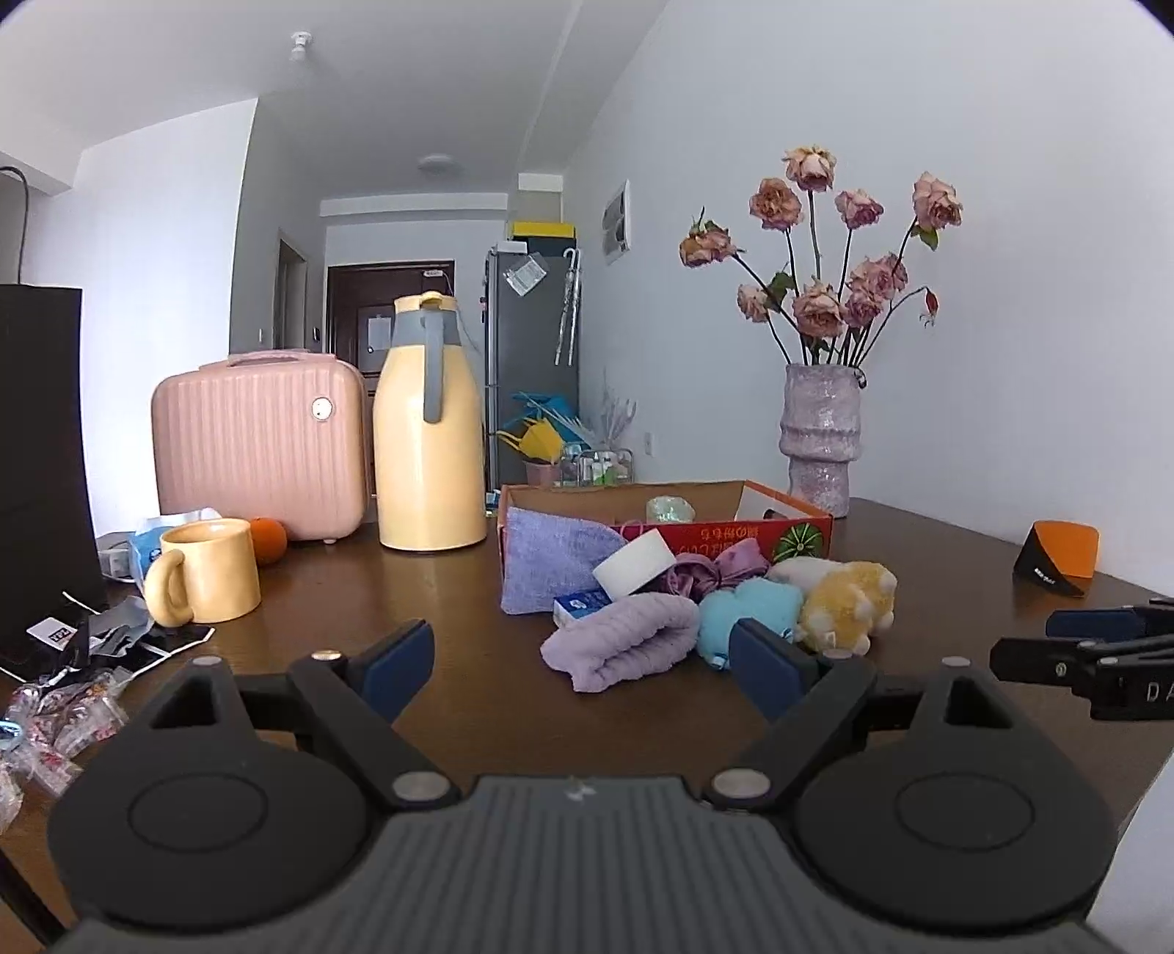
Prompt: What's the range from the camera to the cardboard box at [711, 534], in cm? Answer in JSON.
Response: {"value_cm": 49.8}

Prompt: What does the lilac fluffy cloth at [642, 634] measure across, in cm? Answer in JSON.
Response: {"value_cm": 5.3}

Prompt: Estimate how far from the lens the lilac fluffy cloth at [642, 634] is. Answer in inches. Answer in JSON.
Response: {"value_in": 13.9}

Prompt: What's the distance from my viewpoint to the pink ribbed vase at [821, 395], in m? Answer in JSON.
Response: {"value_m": 0.773}

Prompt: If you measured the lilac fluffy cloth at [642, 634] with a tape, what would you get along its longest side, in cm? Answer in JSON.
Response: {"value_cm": 11.1}

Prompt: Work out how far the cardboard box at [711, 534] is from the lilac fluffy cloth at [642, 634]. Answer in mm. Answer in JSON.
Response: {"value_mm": 175}

